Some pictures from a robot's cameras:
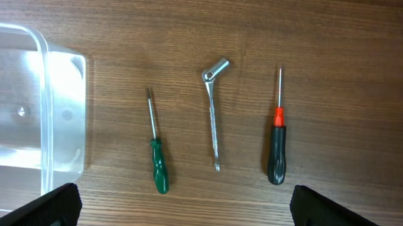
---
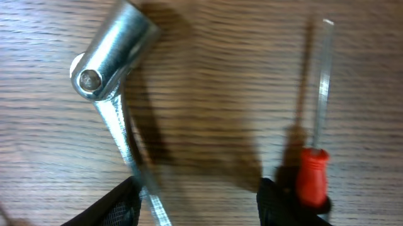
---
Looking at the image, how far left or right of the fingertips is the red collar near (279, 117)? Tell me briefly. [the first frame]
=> Maybe 112mm to the right.
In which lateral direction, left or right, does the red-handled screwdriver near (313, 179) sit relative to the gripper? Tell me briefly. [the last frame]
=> Going by the photo, right.
